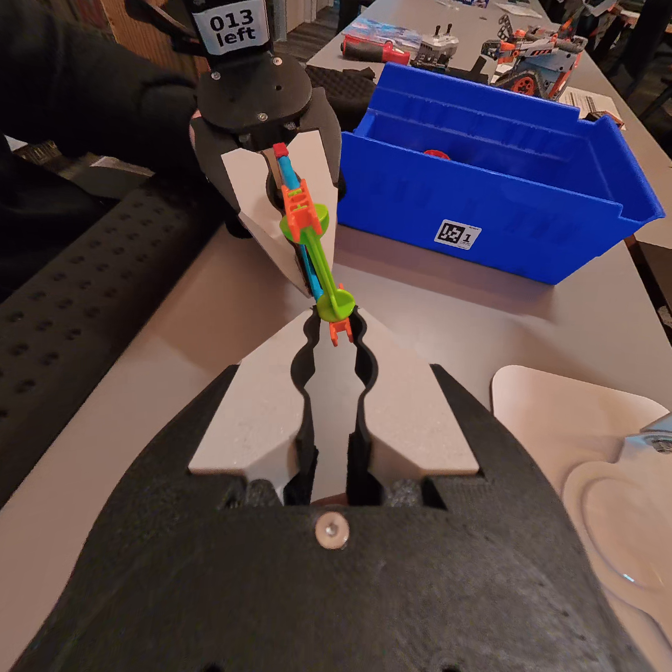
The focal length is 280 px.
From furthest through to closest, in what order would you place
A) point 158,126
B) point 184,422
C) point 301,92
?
point 158,126 > point 301,92 > point 184,422

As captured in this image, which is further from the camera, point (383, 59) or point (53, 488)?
point (383, 59)

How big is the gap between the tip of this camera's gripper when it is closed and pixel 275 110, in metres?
0.13

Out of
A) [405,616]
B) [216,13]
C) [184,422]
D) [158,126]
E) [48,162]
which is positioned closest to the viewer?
[405,616]

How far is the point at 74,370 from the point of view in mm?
203

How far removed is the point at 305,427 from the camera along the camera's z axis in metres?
0.07

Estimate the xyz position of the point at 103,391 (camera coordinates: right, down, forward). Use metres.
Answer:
(-0.175, 0.042, 0.213)

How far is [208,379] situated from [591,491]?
29.5 cm

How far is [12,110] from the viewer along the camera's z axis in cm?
26.3

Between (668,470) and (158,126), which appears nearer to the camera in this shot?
(668,470)

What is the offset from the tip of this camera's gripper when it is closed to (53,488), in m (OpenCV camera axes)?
(-0.179, 0.111, 0.026)

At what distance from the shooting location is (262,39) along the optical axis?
0.563 ft

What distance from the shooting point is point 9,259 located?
0.833 feet

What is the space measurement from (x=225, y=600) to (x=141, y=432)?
202 millimetres

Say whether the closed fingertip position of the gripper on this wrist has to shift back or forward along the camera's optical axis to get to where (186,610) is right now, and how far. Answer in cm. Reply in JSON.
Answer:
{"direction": "back", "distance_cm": 11.2}

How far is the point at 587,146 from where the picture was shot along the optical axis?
0.35 m

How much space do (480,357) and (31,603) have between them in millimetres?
342

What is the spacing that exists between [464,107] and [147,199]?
1.325ft

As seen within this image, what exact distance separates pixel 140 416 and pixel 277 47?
4345mm

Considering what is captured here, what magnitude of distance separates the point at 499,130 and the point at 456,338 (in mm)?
312

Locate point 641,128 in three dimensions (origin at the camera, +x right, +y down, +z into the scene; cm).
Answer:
(67.6, -45.8, 62.3)

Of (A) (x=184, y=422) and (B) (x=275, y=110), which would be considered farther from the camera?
(B) (x=275, y=110)

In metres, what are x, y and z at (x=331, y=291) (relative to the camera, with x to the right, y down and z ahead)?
(-0.002, -0.019, 0.121)

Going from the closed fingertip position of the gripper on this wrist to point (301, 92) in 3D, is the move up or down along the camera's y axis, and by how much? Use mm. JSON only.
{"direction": "up", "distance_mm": 138}

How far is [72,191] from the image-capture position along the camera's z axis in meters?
0.33

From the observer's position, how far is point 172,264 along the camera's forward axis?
0.27 metres

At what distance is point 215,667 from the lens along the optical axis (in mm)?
37
